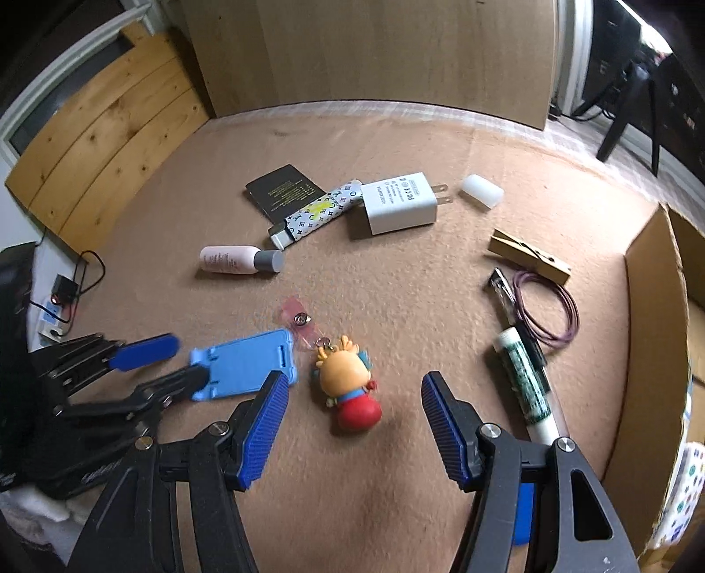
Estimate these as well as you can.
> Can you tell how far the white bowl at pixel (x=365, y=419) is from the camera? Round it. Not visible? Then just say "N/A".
N/A
